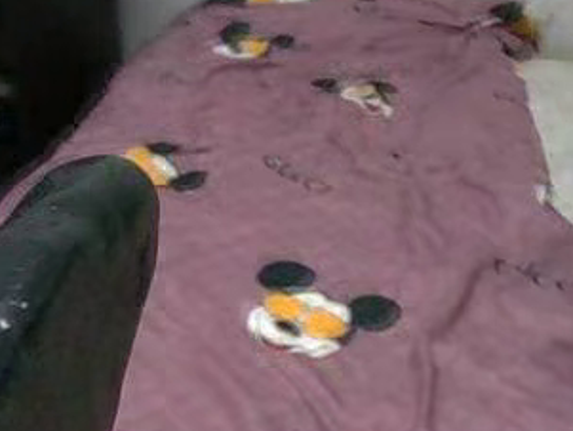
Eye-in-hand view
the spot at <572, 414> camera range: 565 millimeters
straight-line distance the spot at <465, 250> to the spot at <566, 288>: 100 millimeters
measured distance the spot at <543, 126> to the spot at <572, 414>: 570 millimeters
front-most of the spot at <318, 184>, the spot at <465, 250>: the spot at <465, 250>
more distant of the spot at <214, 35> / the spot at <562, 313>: the spot at <214, 35>
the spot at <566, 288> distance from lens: 709 millimeters
